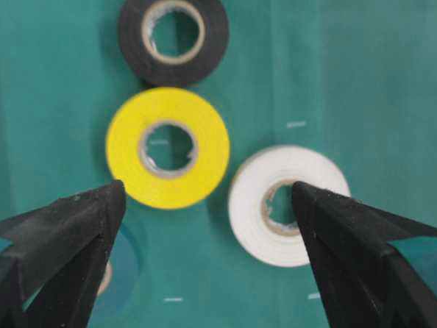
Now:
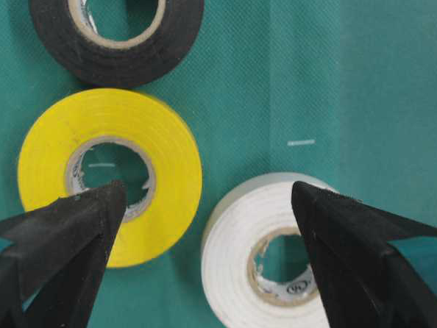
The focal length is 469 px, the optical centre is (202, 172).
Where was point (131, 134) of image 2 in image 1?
[182, 118]
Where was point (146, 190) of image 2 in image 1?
[190, 158]
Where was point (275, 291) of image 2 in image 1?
[280, 226]
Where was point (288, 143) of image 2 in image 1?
[287, 125]
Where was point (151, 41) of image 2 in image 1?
[196, 58]
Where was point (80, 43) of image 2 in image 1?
[150, 61]
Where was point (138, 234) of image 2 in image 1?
[187, 186]
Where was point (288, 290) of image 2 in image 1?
[290, 227]
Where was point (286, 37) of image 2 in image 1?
[284, 52]
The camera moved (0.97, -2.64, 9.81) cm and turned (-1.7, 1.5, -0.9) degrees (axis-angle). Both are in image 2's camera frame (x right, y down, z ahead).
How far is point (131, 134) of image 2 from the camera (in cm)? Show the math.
In image 1: (182, 118)
Lens distortion: small
With the camera's turn undone = (182, 118) rotated by (1.7, -1.5, 0.9) degrees = (171, 103)
Shift in x = 171 - 131 = 40 px
Pixels from centre = 171 - 202 = -31 px
Depth = (focal length · move right - pixels from centre · move ahead) / shift = (469 · 0.97 - (-31) · 9.81) / 40 = (454.93 - (-304.11)) / 40 = 759.04 / 40 = 19.0 cm
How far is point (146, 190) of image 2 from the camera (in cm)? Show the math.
In image 1: (190, 158)
Lens distortion: small
With the camera's turn undone = (190, 158) rotated by (1.7, -1.5, 0.9) degrees = (178, 144)
Shift in y = 144 - 190 = -46 px
Pixels from centre = 144 - 172 = -28 px
Depth = (focal length · move down - pixels from centre · move ahead) / shift = (469 · (-2.64) - (-28) · 9.81) / (-46) = (-1238.16 - (-274.68)) / (-46) = -963.48 / (-46) = 20.9 cm
